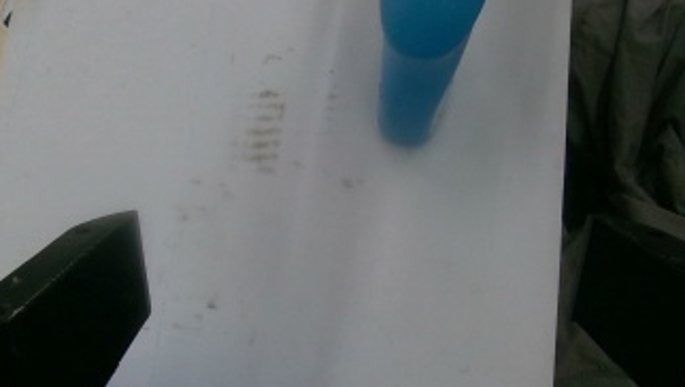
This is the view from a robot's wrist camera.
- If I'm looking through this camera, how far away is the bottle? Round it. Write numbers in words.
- twenty-three centimetres
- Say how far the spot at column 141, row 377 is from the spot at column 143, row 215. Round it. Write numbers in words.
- thirteen centimetres
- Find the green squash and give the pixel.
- not in the image
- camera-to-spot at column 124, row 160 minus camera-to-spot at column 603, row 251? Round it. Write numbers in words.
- thirty centimetres
